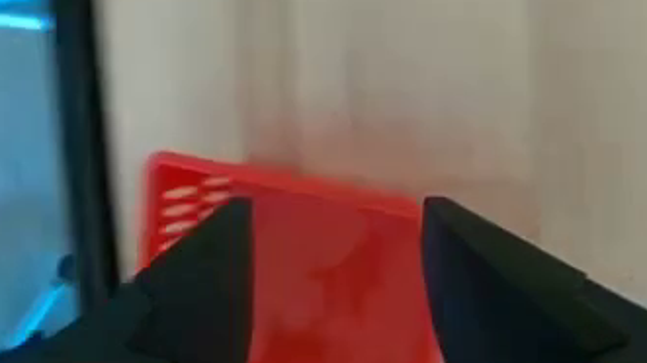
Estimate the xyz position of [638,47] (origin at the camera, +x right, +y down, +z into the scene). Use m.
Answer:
(0.112, -0.048, 0.229)

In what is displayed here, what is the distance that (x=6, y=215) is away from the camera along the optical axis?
124.3cm

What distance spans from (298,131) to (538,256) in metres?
0.203

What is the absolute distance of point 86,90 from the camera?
294 mm

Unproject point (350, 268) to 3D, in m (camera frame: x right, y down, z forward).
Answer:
(0.010, 0.034, 0.260)

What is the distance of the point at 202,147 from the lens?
0.297 metres

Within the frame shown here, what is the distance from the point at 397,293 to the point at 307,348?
0.047 meters

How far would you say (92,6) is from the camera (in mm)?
293

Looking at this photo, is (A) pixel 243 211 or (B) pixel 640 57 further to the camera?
(B) pixel 640 57

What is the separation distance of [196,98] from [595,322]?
0.247 metres

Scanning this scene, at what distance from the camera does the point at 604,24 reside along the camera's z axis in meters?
0.230

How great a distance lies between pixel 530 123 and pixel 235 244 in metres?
0.190

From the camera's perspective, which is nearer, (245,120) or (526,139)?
(526,139)

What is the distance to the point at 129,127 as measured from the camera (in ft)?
1.008

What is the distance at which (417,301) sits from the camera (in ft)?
0.841

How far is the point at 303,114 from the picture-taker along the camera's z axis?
0.907 ft

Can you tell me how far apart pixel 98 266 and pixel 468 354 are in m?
0.249

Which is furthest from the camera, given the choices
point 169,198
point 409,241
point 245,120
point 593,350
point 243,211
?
point 245,120

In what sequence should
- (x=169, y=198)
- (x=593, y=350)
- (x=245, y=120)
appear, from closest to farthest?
(x=593, y=350) < (x=169, y=198) < (x=245, y=120)

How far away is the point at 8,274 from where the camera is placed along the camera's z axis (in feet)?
4.199

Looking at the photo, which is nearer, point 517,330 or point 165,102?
point 517,330

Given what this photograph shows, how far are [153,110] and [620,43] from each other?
20.3 cm

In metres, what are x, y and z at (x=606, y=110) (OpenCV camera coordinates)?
(0.104, -0.027, 0.238)
